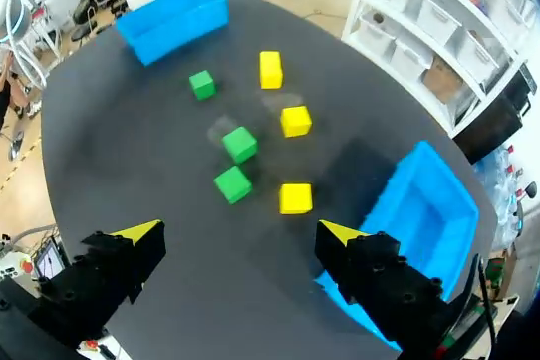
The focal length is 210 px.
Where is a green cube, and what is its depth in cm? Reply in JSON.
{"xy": [233, 184], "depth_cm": 23.5}
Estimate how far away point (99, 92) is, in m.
0.355
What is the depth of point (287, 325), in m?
0.183
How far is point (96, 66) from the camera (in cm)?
39.7
